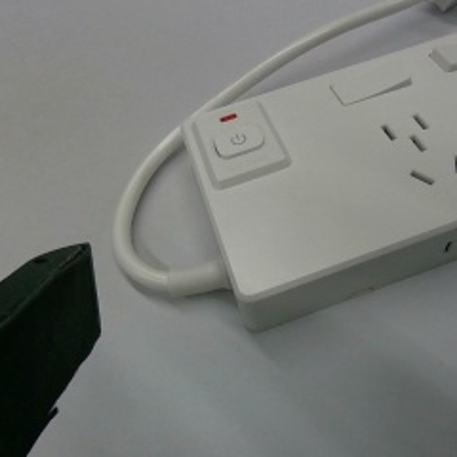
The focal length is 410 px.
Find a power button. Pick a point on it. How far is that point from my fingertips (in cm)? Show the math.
Where the fingertips would meet: at (288, 260), depth ≈ 11.2 cm
Power button: at (240, 139), depth ≈ 15.2 cm
Ahead = object depth - fingertip depth = 15.2 - 11.2 = 4.0 cm
Right of the fingertips ≈ -1.4 cm
Down from the fingertips ≈ -4.1 cm
Straight-line distance = √(ahead² + right² + down²) = √(4.0² + (-1.4)² + (-4.1)²) = 5.9 cm
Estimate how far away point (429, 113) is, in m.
0.152
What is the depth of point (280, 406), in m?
0.124
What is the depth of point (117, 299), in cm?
15.2
